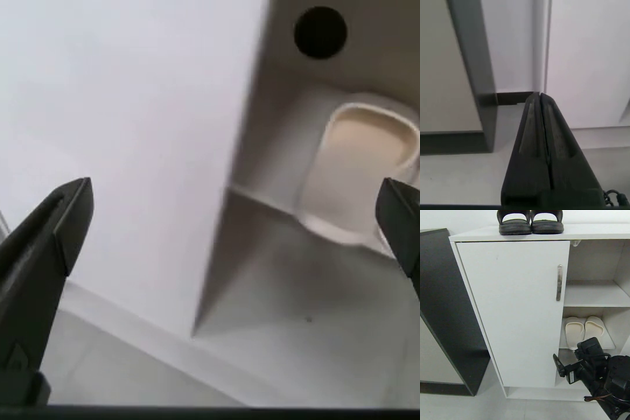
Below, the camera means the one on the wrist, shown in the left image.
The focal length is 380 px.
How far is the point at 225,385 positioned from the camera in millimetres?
449

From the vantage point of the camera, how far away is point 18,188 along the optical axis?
454mm

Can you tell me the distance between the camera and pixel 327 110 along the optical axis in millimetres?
434

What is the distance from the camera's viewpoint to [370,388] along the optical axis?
1.513ft

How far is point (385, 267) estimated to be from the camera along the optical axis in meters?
0.550

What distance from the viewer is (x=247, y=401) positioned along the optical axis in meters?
0.462

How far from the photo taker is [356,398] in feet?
1.488

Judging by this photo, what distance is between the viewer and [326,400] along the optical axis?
0.453 metres

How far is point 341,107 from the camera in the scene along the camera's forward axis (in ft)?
1.226
